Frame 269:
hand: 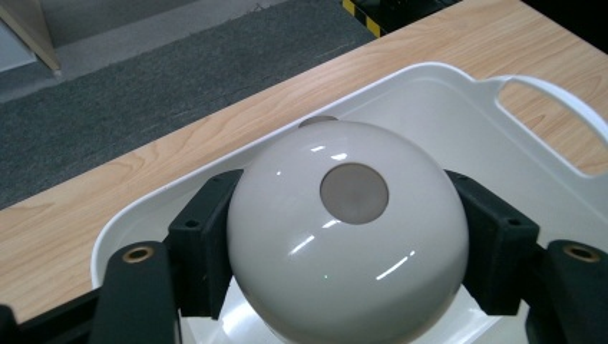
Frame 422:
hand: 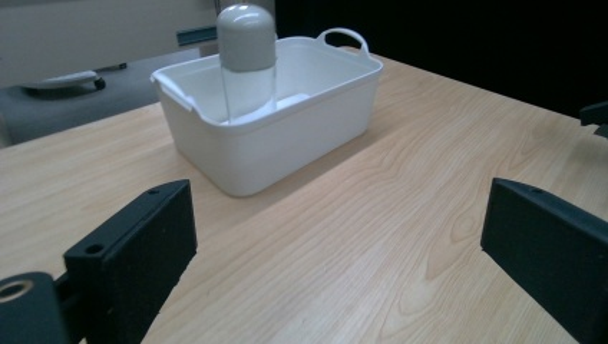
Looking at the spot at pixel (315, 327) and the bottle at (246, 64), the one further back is the bottle at (246, 64).
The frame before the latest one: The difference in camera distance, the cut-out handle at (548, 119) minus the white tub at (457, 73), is 98mm.
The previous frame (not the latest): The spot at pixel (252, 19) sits 1334mm from the camera.
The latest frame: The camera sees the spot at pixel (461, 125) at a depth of 480mm.
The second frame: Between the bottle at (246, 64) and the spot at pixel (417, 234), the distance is 243mm.
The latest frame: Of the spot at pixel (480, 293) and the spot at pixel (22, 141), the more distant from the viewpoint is the spot at pixel (22, 141).
